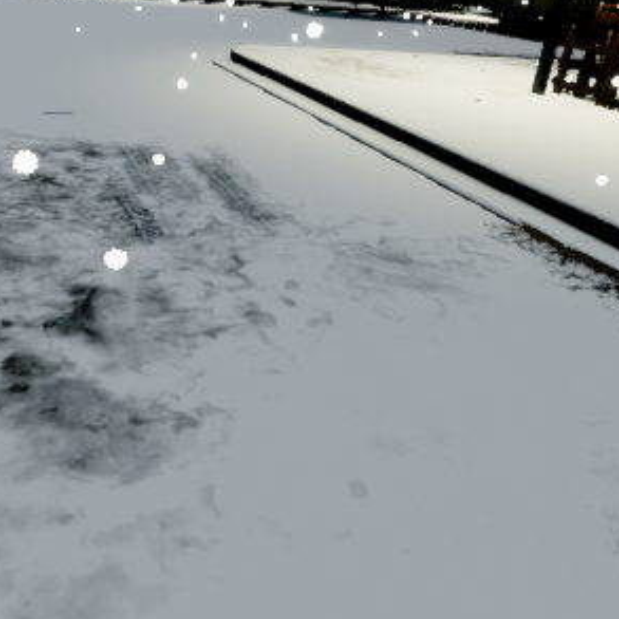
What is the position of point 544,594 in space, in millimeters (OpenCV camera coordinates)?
(859, 1047, 2686)

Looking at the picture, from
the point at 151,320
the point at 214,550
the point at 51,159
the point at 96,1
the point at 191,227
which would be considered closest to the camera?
the point at 214,550

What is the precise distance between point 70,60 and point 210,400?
1051 cm

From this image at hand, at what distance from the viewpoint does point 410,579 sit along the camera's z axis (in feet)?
8.66

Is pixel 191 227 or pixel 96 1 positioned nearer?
pixel 191 227

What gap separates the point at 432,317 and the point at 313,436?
1571 mm

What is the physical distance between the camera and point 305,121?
9417 mm

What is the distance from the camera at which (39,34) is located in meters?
14.2

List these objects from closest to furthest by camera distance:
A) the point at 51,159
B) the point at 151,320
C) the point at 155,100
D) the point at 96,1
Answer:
the point at 151,320 < the point at 51,159 < the point at 155,100 < the point at 96,1

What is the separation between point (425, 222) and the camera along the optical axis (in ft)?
20.4

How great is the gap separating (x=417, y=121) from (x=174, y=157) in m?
3.55

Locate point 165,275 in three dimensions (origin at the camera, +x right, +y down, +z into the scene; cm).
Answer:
(-100, -24, 458)

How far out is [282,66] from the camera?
11.8m

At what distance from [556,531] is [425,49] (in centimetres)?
1925

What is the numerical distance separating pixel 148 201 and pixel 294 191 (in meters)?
1.51

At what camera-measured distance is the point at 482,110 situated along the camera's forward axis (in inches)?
403

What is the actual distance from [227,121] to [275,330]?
5.54 metres

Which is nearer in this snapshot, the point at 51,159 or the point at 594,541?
the point at 594,541

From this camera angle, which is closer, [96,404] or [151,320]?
[96,404]

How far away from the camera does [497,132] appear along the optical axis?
8.94 m

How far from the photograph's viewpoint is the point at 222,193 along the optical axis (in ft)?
20.5

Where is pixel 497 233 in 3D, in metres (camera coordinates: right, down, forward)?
(1.68, -0.71, 6.22)

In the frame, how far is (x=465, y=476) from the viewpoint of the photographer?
321 centimetres
